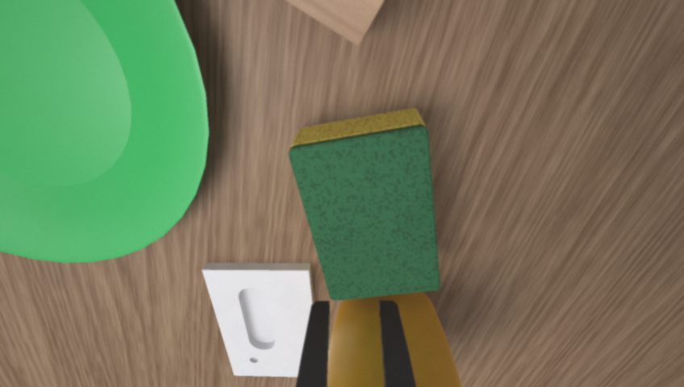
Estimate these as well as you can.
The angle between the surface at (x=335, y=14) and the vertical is 90°.
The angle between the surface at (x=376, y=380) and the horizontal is 89°.
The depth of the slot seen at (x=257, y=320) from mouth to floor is 7 mm.
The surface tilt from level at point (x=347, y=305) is 82°.
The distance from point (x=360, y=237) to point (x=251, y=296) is 128 mm.
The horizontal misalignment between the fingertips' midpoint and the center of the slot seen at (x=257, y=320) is 158 mm.
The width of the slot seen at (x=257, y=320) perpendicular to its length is 23 mm.
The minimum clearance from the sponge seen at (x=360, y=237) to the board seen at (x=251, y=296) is 17 mm.
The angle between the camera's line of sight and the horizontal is 60°.
